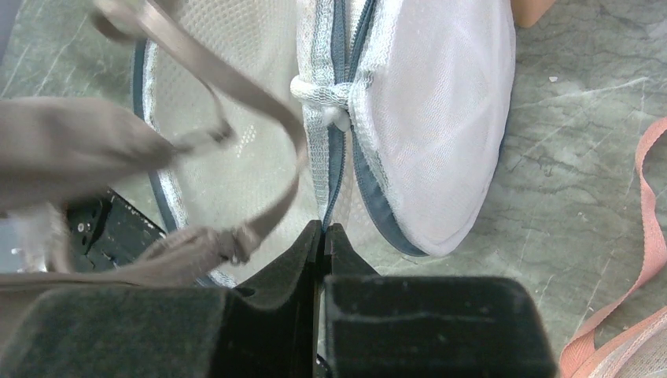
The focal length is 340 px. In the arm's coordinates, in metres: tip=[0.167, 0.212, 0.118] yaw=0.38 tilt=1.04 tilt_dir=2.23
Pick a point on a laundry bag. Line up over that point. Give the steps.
Laundry bag: at (388, 94)
Where the gripper would land: (396, 228)
Offset right in the image ≈ 0.036 m (measured in the arm's xy plane; from this camera angle, the point appears left of the landing spot)
Offset up in the image ≈ 0.047 m
Image right, in the arm's axes = (cos(yaw), sin(yaw)) = (cos(0.38), sin(0.38)) = (0.929, 0.371)
Image up, in the arm's axes = (-sin(yaw), cos(yaw)) = (-0.371, 0.929)
Move = offset right × image right + offset up × image up = 0.036 × (0.929, 0.371) + 0.047 × (-0.371, 0.929) = (0.016, 0.057) m
Target = tip + move = (0.167, 0.212) + (0.016, 0.057) = (0.183, 0.269) m
Distance to move = √(0.016² + 0.057²) = 0.059 m
Lined up to begin with (within 0.02 m)? 0.059 ≥ 0.02, so no
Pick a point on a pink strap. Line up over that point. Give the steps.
Pink strap: at (580, 350)
Where the gripper would land: (396, 228)
Offset right in the image ≈ 0.108 m
Offset up in the image ≈ -0.069 m
Image right, in the arm's axes = (cos(yaw), sin(yaw)) = (cos(0.38), sin(0.38)) = (0.929, 0.371)
Image up, in the arm's axes = (-sin(yaw), cos(yaw)) = (-0.371, 0.929)
Move = offset right × image right + offset up × image up = 0.108 × (0.929, 0.371) + (-0.069) × (-0.371, 0.929) = (0.126, -0.024) m
Target = tip + move = (0.167, 0.212) + (0.126, -0.024) = (0.293, 0.188) m
Distance to move = √(0.126² + (-0.024)²) = 0.128 m
Lined up to begin with (within 0.02 m)? 0.128 ≥ 0.02, so no
